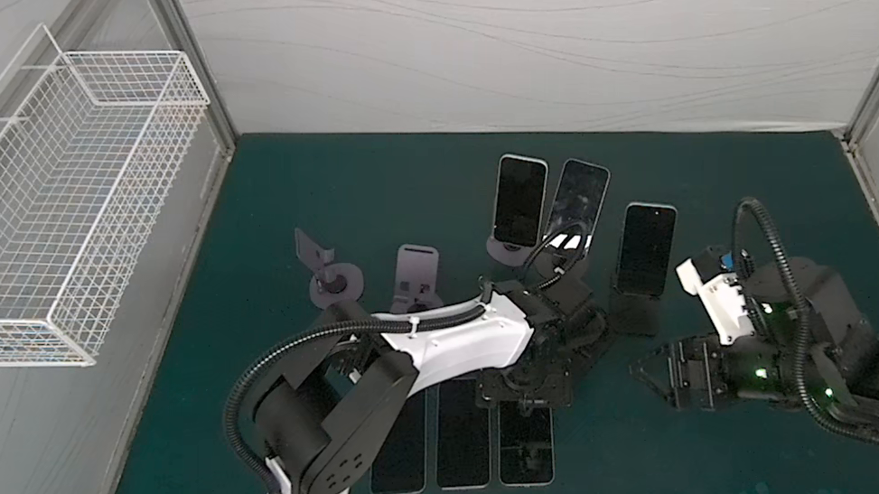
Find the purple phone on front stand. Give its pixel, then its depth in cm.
(462, 430), 87.0 cm
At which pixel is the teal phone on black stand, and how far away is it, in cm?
(649, 234), 92.2 cm
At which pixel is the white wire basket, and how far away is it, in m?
(16, 245), 0.689 m
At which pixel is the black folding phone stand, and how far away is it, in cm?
(574, 363), 91.9 cm
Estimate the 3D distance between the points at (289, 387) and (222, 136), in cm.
85.6
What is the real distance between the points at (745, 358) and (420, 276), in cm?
49.7
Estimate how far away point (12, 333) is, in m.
0.562
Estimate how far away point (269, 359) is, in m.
0.468
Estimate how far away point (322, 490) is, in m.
0.485
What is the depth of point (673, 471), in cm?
84.0
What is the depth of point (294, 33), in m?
1.092
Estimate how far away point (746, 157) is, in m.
1.244
